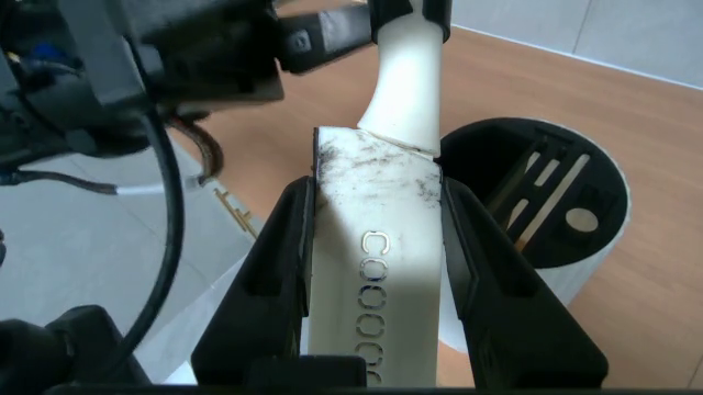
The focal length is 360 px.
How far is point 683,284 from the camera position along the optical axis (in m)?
0.40

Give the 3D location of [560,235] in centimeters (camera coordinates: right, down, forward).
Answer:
(14.7, 2.6, 24.9)

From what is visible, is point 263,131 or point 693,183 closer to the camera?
point 693,183

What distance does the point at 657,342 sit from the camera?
0.37 meters

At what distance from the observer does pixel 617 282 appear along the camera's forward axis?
1.365 feet

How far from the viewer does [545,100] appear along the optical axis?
25.15 inches

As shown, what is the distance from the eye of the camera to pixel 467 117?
0.64 m

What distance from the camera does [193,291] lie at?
132.3 centimetres

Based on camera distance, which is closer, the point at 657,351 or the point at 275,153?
the point at 657,351

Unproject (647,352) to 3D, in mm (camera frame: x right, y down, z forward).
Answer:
(307, 160, 368)

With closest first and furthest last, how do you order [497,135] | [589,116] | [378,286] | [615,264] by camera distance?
[378,286]
[497,135]
[615,264]
[589,116]

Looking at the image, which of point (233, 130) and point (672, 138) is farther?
point (233, 130)

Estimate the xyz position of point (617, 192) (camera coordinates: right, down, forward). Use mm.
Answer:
(193, -4, 256)

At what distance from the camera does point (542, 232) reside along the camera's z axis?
25.3 centimetres

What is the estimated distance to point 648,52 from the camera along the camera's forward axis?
22.89 inches

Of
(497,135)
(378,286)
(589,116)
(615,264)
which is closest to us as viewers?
(378,286)

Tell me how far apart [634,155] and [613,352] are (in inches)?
12.05

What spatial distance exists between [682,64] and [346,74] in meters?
0.59

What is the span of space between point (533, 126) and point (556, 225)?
0.314ft

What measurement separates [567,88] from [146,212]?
1155 mm

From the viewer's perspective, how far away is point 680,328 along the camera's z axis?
0.38 meters

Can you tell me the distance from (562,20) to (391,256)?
2.369 feet

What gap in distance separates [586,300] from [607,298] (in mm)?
24
